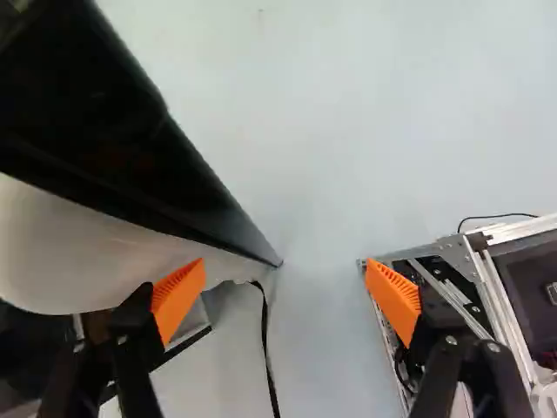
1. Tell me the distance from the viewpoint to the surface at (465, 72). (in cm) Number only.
104.2
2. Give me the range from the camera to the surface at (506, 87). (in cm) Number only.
101.3
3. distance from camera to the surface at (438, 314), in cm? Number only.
11.4
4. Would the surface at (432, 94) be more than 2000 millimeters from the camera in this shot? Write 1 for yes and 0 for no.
0
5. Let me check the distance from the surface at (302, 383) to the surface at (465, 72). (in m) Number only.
1.603
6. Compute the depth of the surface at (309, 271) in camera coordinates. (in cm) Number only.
78.6
